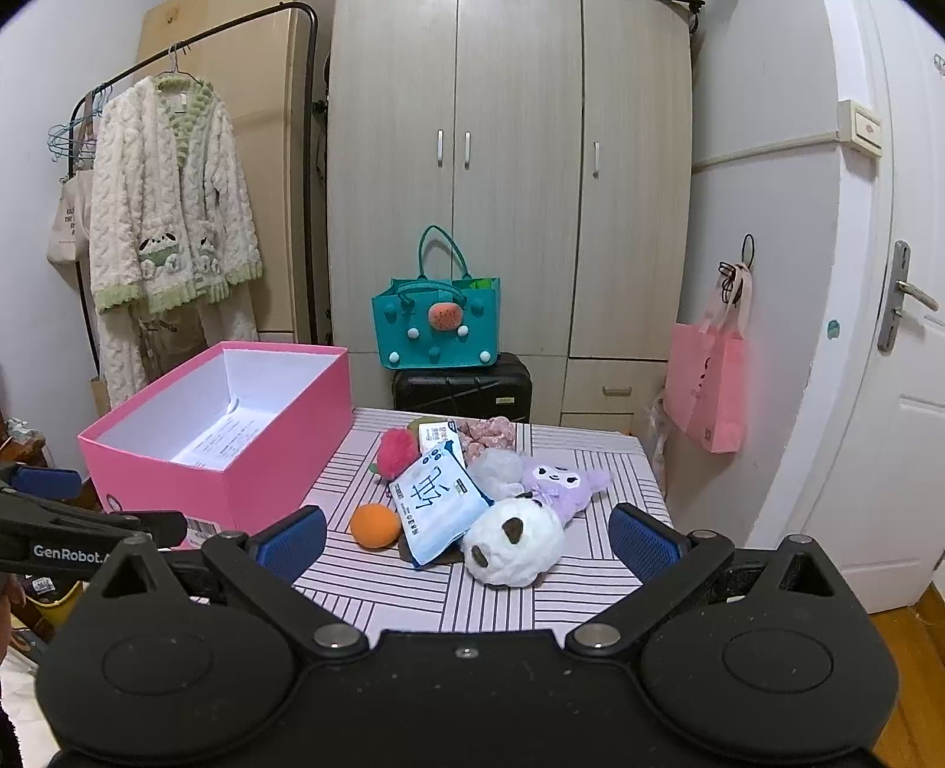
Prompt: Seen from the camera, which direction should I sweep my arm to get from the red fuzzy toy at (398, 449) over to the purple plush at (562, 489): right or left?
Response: Right

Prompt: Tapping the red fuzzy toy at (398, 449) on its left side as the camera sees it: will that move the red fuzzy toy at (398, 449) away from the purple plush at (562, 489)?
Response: No

